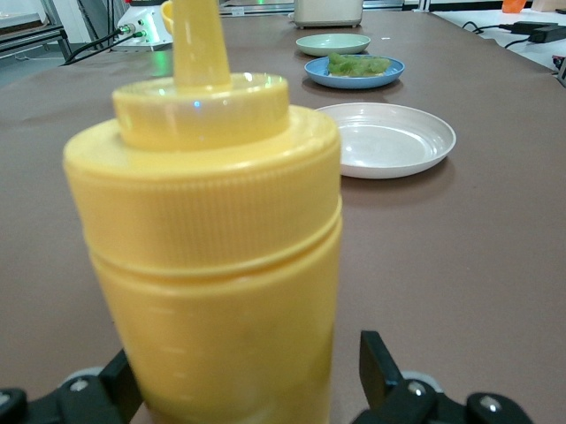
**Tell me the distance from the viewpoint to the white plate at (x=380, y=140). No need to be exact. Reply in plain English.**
Somewhere near 44 cm.

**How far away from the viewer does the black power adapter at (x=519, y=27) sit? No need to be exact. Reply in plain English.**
Somewhere near 98 cm.

